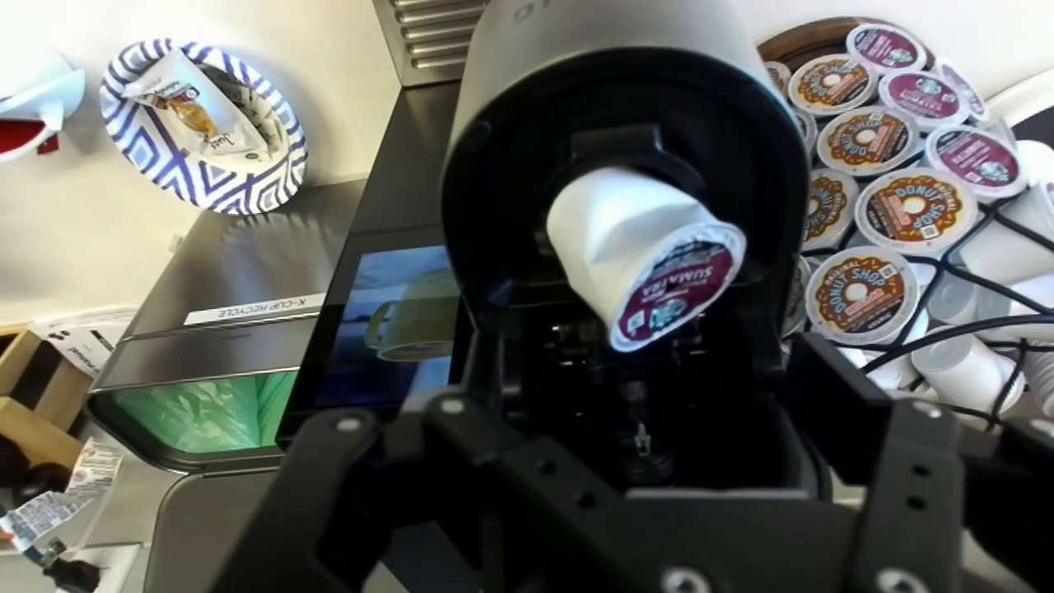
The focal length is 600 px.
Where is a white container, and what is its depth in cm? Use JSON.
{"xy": [649, 254], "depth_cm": 16.1}
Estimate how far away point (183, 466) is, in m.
0.498
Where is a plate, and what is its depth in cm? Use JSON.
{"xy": [232, 190], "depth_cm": 53.3}
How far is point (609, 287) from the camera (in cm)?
16.6
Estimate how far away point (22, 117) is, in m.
0.435
